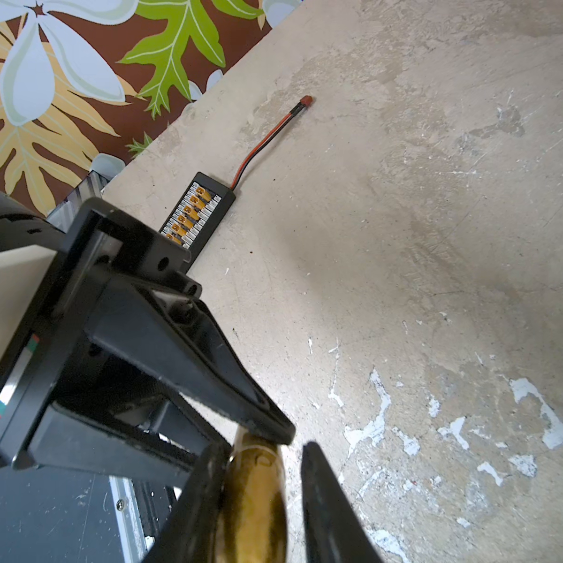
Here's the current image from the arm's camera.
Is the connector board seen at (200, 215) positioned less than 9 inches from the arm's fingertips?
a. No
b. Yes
a. No
